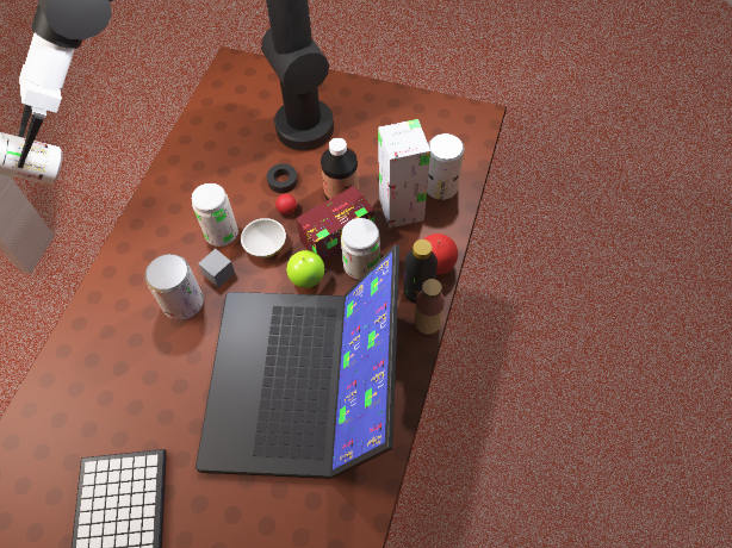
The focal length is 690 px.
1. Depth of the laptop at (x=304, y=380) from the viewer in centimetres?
113.6 cm.
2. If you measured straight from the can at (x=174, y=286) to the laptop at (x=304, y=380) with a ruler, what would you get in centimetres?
26.1 cm.
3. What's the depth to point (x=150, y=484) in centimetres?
105.2 cm.
